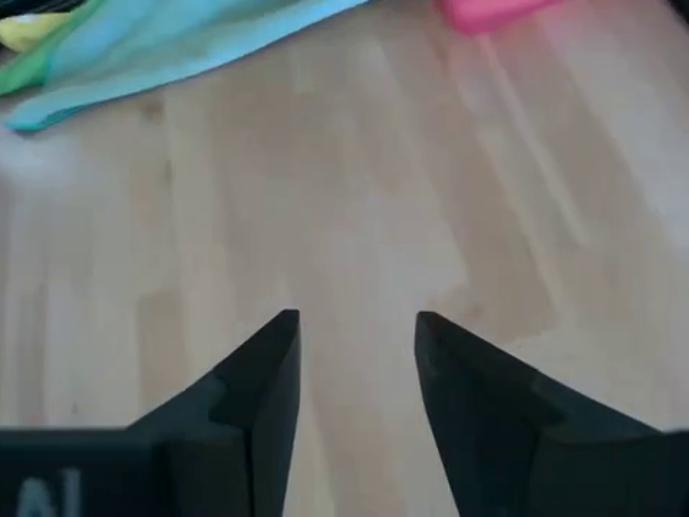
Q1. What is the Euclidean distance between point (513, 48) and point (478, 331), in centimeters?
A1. 26.3 cm

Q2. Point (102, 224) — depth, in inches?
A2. 17.8 in

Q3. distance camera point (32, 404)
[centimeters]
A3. 39.5 cm

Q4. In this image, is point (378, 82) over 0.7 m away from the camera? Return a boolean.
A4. false

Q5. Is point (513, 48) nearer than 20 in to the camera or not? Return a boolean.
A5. true

